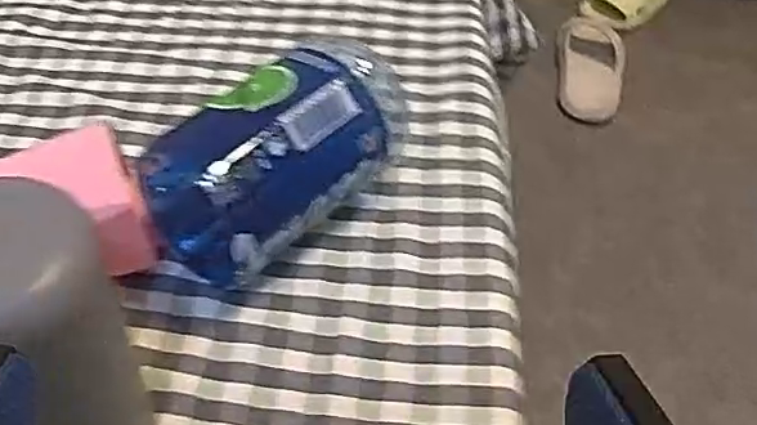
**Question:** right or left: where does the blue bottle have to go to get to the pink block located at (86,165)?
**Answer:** left

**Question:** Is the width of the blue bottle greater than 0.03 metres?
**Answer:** yes

